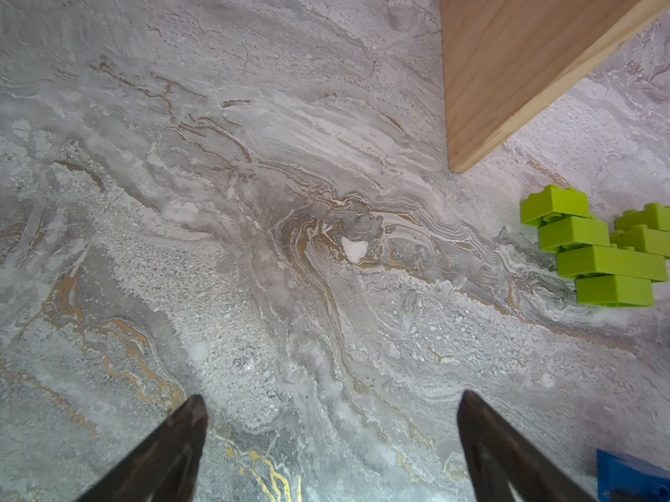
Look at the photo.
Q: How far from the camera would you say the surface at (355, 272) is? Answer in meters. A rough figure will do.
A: 0.21 m or so.
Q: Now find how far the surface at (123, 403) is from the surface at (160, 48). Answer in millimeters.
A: 249 mm
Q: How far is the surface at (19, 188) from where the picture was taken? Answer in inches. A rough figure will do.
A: 7 in from the camera.
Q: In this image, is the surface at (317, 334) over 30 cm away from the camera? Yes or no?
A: No
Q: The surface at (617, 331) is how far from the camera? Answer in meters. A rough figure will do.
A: Somewhere near 0.24 m.
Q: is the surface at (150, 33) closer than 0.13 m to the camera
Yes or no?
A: No
